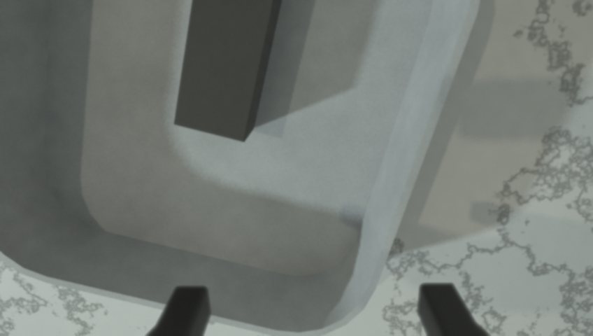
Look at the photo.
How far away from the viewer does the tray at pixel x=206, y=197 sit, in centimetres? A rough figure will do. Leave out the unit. 19
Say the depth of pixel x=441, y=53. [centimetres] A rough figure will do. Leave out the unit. 14
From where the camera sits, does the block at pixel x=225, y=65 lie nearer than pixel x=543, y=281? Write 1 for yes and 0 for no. 1
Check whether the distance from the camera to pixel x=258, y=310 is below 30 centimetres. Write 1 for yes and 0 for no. 1
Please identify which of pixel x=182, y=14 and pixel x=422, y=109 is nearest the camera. pixel x=422, y=109
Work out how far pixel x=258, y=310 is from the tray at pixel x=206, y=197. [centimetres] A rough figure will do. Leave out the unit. 6
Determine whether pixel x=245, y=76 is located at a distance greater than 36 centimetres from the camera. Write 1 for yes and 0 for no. 0
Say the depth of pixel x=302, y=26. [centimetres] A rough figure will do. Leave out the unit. 17
